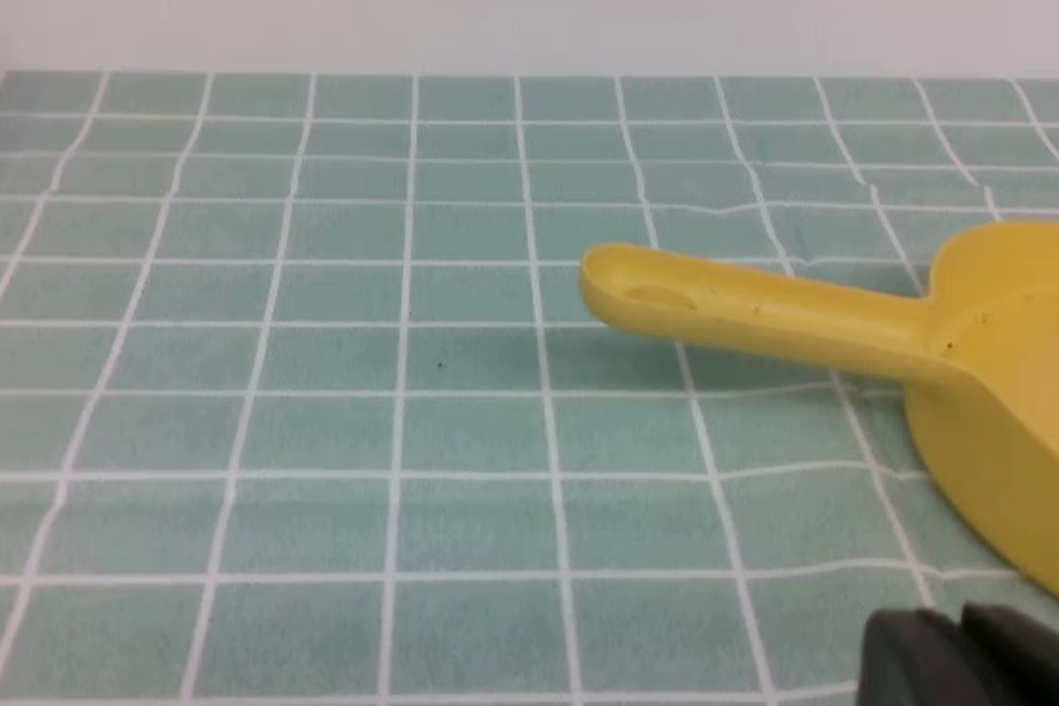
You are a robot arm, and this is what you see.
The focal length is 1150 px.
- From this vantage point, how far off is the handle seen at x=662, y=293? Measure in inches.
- Roughly 13.2in.
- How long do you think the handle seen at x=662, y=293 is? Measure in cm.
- Roughly 10.4cm.
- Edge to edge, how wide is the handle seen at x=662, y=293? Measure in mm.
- Roughly 25mm.
